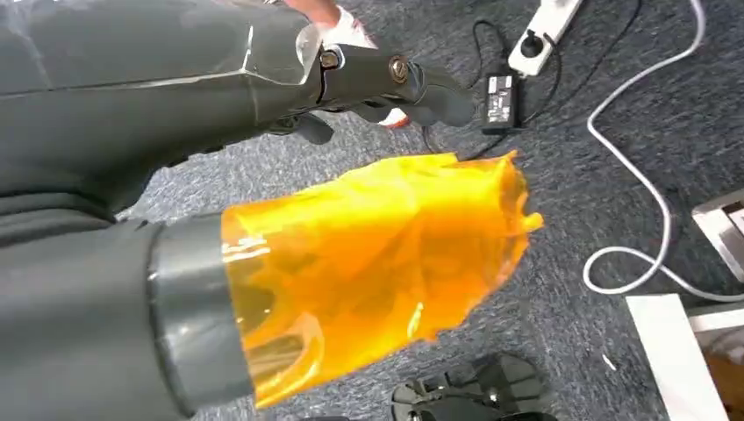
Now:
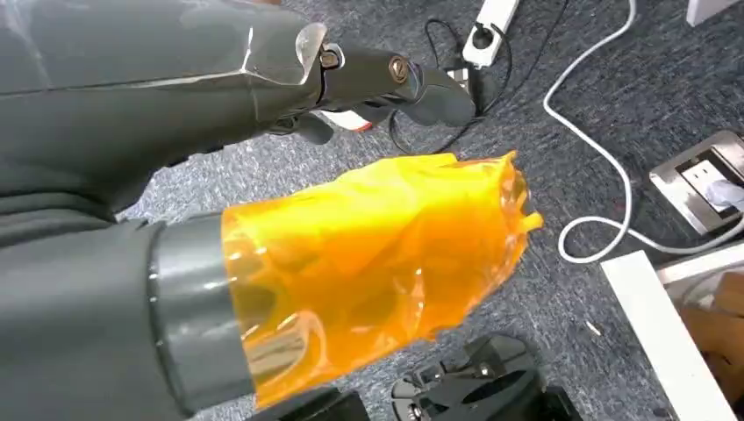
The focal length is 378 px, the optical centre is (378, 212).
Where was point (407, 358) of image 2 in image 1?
[411, 363]
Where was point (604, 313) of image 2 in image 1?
[622, 348]
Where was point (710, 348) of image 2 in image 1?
[733, 402]
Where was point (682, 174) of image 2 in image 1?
[728, 216]
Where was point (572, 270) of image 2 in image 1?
[595, 300]
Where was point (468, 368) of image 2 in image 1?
[473, 384]
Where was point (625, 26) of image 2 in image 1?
[688, 50]
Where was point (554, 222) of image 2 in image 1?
[582, 247]
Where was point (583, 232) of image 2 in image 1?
[612, 262]
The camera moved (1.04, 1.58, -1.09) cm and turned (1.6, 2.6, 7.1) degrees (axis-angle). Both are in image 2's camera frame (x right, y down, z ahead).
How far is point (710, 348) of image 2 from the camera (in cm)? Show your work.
In image 1: (733, 402)
Lens distortion: small
Without the rotation = (733, 402) rotated by (-1.6, -2.6, -7.1) degrees = (727, 364)
Disparity in x = 727 - 710 = 17 px
Pixels from centre = 727 - 378 = 349 px
Depth = (focal length · move right - pixels from centre · move ahead) / disparity = (378 · 1.04 - 349 · (-1.09)) / 17 = (393.12 - (-380.41)) / 17 = 773.53 / 17 = 45.5 cm
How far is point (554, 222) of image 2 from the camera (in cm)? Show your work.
In image 1: (582, 247)
Lens distortion: small
Without the rotation = (582, 247) rotated by (-1.6, -2.6, -7.1) degrees = (564, 233)
Disparity in y = 233 - 222 = 11 px
Pixels from centre = 233 - 212 = 21 px
Depth = (focal length · move down - pixels from centre · move ahead) / disparity = (378 · 1.58 - 21 · (-1.09)) / 11 = (597.24 - (-22.89)) / 11 = 620.13 / 11 = 56.4 cm
